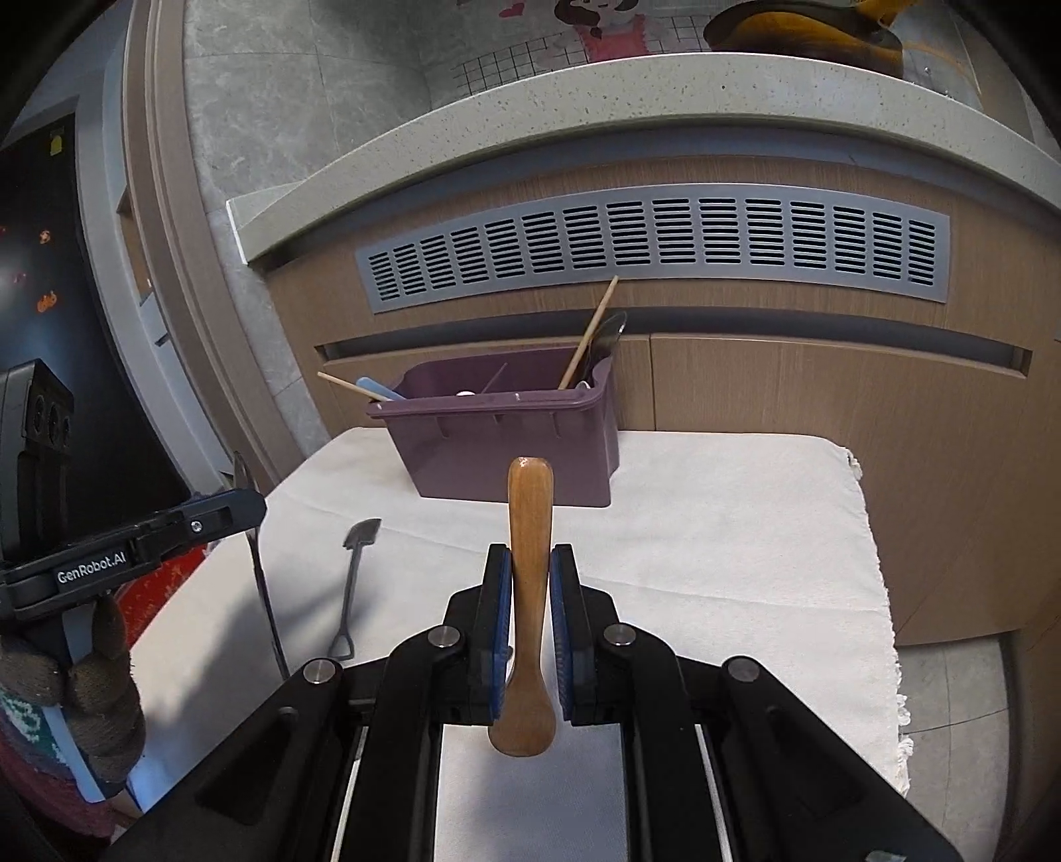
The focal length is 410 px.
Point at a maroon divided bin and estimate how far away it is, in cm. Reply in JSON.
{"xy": [458, 444], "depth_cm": 31.6}
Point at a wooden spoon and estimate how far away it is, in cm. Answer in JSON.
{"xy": [536, 725], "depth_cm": 11.0}
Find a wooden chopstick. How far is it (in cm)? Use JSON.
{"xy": [580, 348], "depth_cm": 30.9}
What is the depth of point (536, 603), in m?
0.116
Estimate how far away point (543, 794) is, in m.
0.148
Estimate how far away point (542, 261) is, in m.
0.332
